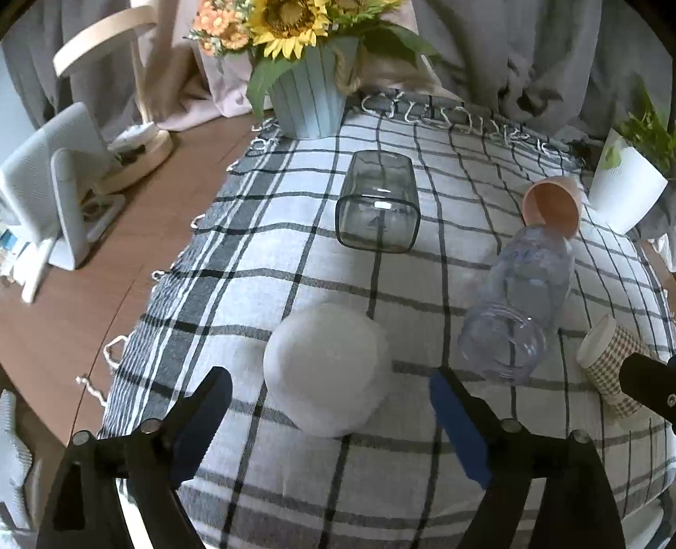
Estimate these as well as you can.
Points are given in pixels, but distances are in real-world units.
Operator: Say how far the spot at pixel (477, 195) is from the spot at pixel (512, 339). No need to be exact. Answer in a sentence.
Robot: The direct distance between the spot at pixel (477, 195) and the spot at pixel (512, 339) works out to 22 cm.
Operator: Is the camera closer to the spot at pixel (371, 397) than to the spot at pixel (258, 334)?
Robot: yep
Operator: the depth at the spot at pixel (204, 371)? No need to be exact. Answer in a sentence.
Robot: In camera coordinates, the spot at pixel (204, 371) has a depth of 17 cm.
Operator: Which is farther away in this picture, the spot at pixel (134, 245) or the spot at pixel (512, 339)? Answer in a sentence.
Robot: Measured from the camera, the farther of the spot at pixel (134, 245) and the spot at pixel (512, 339) is the spot at pixel (134, 245).
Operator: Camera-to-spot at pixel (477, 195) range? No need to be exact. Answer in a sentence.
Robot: In this image, the depth of the spot at pixel (477, 195) is roughly 30 cm.
